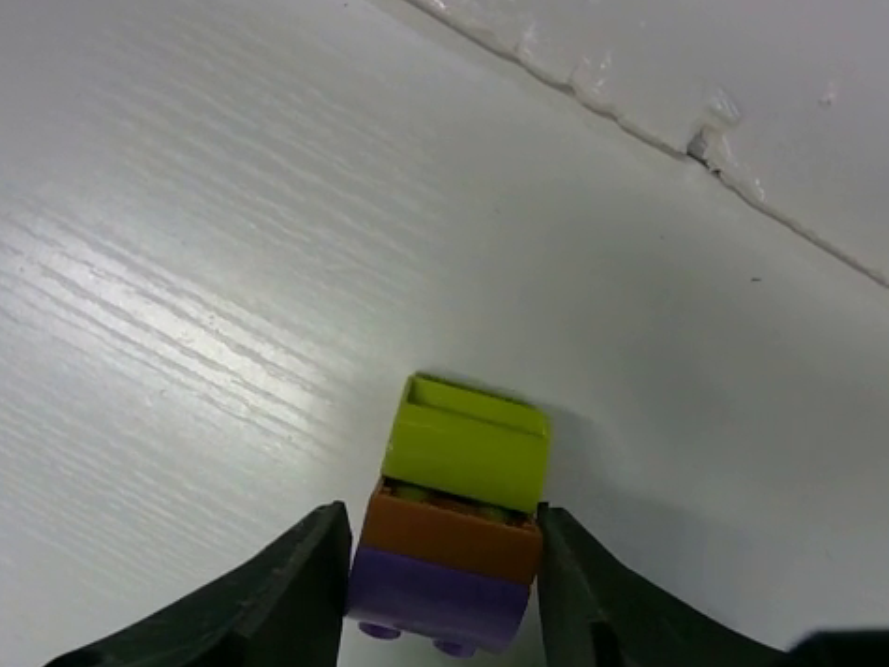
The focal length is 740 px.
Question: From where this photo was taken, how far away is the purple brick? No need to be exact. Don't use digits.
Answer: fifteen centimetres

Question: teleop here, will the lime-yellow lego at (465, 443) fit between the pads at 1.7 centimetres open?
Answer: no

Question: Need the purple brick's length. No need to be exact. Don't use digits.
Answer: three centimetres

